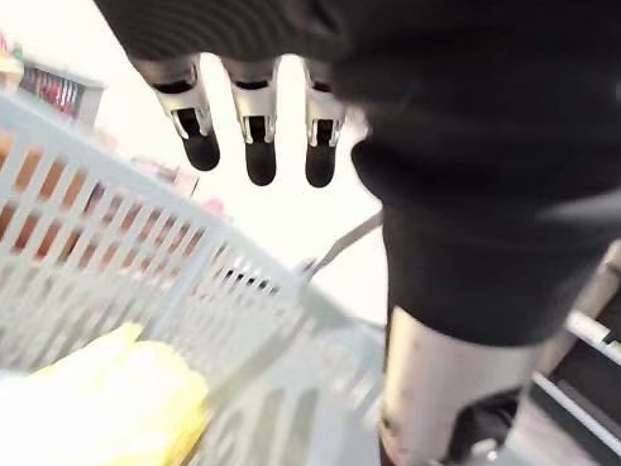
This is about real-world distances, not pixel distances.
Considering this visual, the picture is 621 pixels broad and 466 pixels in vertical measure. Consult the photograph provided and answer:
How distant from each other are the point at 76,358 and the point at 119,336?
3.4cm

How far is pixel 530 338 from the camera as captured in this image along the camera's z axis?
0.281ft

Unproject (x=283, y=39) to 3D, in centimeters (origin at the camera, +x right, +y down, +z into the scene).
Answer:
(-0.5, -3.5, 7.3)

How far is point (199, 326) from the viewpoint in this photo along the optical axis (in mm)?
317

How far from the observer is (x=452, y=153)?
0.069 metres

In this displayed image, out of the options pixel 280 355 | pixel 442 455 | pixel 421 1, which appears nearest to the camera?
pixel 421 1

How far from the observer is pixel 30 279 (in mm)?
270

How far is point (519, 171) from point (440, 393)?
5.8 cm

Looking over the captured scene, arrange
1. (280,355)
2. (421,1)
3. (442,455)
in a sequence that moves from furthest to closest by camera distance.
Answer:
(280,355) > (442,455) > (421,1)

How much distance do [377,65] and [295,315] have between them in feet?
0.699

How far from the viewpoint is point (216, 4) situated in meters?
0.068

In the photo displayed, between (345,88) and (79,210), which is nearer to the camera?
(345,88)

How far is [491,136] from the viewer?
63mm

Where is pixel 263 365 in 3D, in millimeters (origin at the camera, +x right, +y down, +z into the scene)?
(-33, 94, 264)

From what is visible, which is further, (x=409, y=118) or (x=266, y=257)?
(x=266, y=257)

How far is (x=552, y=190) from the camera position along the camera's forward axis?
66 mm

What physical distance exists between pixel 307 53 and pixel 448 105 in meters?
0.029

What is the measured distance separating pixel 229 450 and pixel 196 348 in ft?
0.287

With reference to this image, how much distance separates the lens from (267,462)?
0.746 feet

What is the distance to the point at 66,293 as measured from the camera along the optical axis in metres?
0.284

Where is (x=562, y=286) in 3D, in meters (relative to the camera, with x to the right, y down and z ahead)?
(0.051, 0.011, 0.078)

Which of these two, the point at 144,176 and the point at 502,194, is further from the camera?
the point at 144,176

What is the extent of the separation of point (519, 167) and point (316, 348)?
0.636 feet
